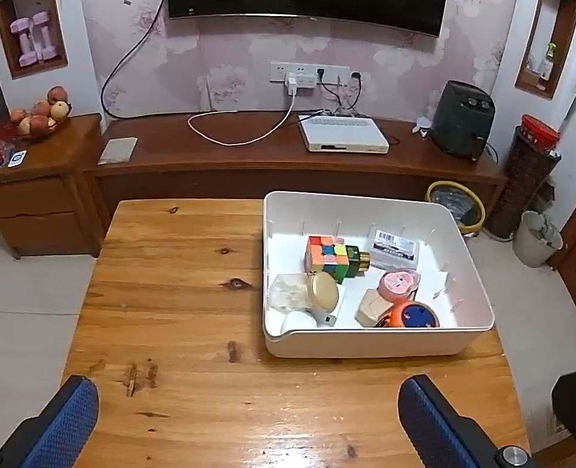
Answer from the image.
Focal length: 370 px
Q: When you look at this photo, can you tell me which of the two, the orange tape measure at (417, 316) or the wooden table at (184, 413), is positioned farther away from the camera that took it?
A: The orange tape measure.
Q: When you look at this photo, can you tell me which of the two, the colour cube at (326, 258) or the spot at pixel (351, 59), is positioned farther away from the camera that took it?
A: The spot at pixel (351, 59).
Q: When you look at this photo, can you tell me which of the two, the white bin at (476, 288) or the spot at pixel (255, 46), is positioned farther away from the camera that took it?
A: The spot at pixel (255, 46).
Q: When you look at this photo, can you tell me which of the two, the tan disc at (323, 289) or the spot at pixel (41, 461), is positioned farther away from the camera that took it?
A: The tan disc at (323, 289).
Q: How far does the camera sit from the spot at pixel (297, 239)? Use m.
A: Roughly 0.604 meters.
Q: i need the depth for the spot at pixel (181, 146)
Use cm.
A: Roughly 131.3 centimeters.
